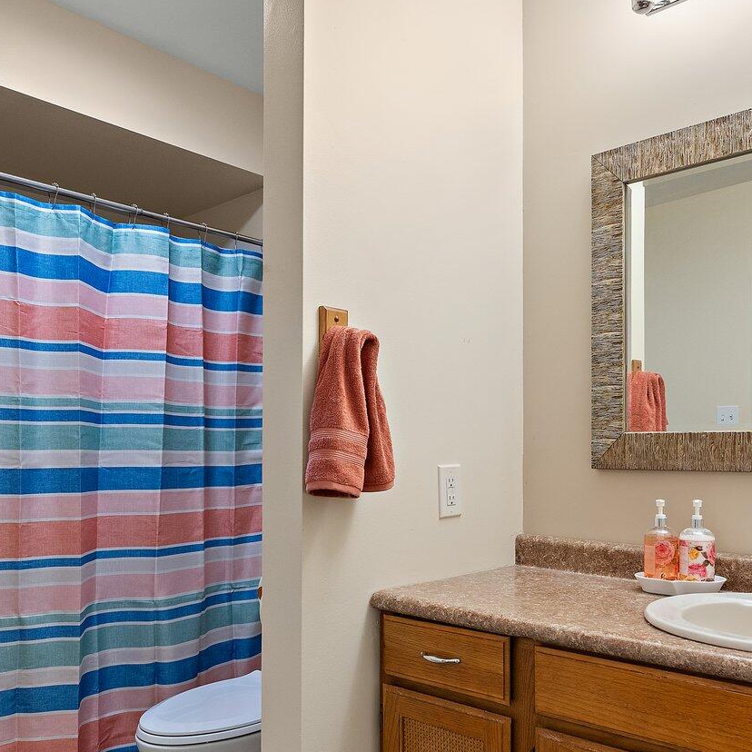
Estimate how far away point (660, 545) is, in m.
1.62
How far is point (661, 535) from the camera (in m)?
1.62
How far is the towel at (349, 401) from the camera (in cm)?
140.9
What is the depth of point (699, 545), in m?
1.58
